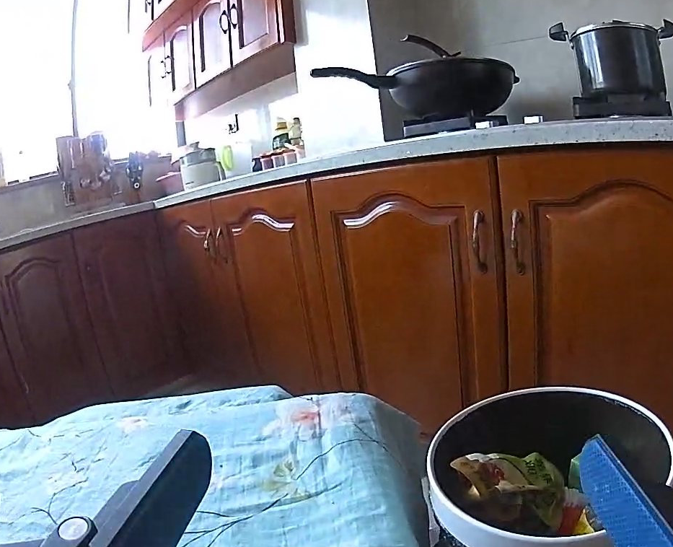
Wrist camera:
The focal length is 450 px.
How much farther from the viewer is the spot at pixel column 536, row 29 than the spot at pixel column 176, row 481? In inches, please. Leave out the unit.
37.1
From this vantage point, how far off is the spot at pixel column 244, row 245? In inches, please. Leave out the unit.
48.9
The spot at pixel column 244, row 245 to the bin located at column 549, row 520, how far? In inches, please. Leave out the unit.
42.8
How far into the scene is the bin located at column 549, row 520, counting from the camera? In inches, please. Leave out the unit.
10.9
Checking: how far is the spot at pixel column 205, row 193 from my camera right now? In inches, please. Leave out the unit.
51.8
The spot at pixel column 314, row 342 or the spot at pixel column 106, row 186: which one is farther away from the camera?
spot at pixel column 106, row 186
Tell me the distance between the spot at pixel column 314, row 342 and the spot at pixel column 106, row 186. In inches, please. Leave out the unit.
50.9
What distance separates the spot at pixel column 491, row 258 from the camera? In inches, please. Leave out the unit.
29.1
